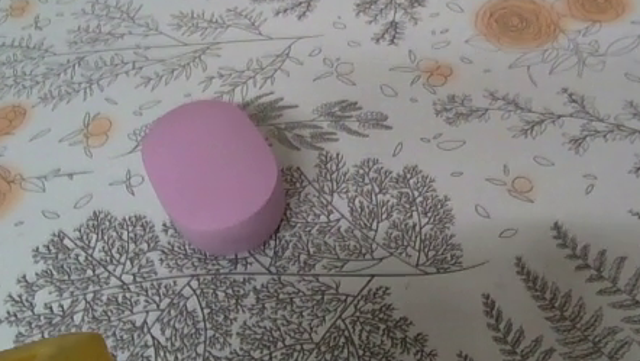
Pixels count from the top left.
**Question:** Wider than 3.6 in? I mean the pink charging case.
**Answer:** No.

**Question:** What's the range from the camera to the pink charging case in inches? Round it.
**Answer:** 8 in.

